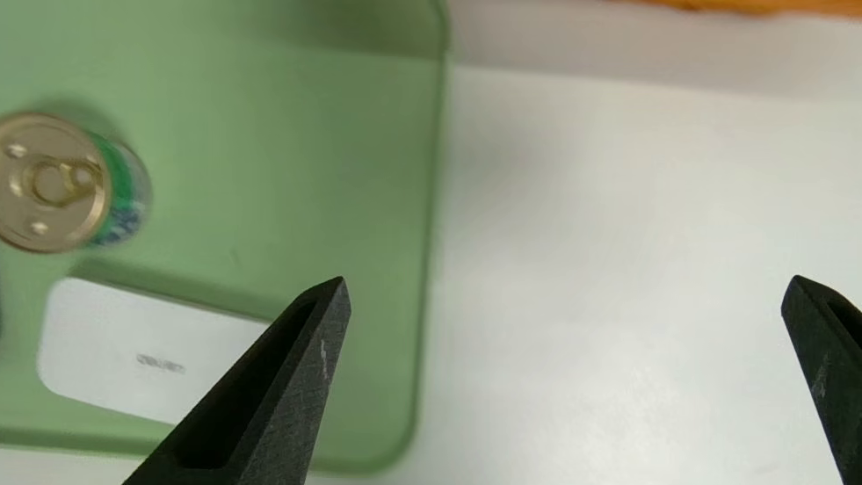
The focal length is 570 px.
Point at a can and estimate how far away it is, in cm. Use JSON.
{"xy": [55, 181], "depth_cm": 26.8}
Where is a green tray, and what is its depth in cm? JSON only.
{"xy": [270, 97], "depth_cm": 30.1}
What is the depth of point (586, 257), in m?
0.315
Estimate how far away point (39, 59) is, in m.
0.296
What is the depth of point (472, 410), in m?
0.321
